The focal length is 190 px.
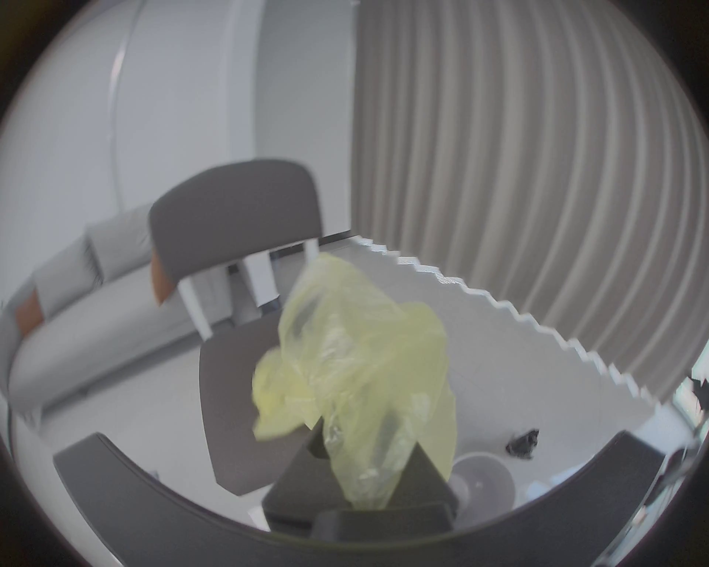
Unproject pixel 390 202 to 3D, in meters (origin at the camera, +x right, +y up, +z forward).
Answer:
(0.326, 0.737, 1.644)

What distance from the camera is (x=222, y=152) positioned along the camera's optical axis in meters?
0.635

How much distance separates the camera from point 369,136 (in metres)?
1.529

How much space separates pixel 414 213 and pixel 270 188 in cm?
140.5

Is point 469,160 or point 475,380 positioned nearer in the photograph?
point 475,380

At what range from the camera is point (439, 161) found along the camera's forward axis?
1164 millimetres

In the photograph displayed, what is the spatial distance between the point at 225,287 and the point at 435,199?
1491mm

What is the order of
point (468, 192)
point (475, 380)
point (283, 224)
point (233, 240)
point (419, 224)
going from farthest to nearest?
point (419, 224)
point (468, 192)
point (475, 380)
point (283, 224)
point (233, 240)

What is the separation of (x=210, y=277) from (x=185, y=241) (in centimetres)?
57.2

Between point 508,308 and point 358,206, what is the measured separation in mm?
1701

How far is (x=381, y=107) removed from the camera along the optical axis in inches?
51.01

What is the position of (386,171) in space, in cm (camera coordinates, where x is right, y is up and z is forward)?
(28.4, 101.0, 156.3)

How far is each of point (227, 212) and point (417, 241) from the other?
1.550m

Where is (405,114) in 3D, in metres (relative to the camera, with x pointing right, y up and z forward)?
(0.405, 1.351, 1.184)

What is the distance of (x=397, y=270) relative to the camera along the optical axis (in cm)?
157.1

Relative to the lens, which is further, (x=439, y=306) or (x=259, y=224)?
(x=439, y=306)

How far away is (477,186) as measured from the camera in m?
1.067

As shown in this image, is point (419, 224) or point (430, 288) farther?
point (419, 224)

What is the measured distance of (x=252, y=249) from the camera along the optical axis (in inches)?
14.69

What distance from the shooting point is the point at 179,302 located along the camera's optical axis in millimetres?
684

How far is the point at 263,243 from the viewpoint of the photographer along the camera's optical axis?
1.249ft

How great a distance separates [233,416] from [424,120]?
181.8 centimetres

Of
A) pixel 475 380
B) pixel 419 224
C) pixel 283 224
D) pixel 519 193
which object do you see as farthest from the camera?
pixel 419 224
